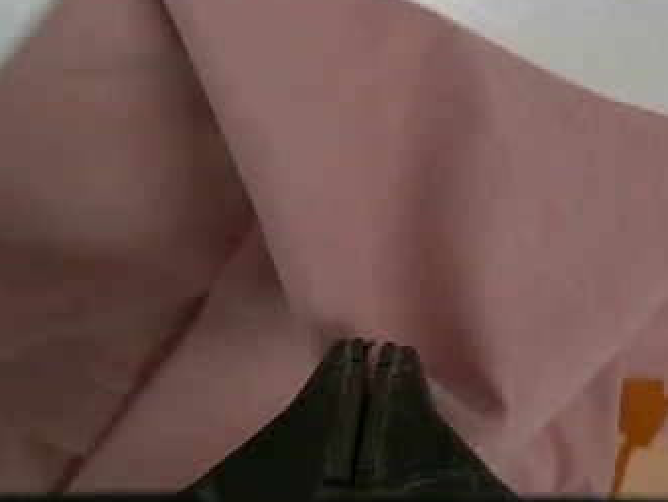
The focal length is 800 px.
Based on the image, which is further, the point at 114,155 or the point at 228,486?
the point at 114,155

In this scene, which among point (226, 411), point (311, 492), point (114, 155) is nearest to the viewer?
point (311, 492)

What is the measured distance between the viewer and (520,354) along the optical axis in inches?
9.99

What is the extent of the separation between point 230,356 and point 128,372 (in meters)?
0.03

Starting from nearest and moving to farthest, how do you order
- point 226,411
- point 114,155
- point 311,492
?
point 311,492, point 114,155, point 226,411

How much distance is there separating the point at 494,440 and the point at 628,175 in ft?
0.33

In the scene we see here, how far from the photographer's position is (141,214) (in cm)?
23.3

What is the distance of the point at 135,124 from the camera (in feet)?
0.74

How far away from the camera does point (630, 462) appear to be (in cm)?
31.2

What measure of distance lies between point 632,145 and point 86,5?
0.578 ft

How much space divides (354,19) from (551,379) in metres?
0.13

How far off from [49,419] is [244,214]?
0.08 metres

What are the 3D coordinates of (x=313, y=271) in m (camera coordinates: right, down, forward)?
(-0.005, 0.006, 0.235)

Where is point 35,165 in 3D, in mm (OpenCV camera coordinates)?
(-79, -23, 221)

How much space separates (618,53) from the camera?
0.26 metres

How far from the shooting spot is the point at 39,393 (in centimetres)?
23.8

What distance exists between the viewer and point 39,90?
0.22 meters

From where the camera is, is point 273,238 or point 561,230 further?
point 561,230

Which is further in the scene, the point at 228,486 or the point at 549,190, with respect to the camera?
the point at 549,190

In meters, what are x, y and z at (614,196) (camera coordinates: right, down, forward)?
(0.096, -0.019, 0.265)

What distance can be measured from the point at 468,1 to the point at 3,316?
163 mm

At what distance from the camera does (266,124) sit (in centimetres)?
22.5

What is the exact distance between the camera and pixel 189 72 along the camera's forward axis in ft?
0.74
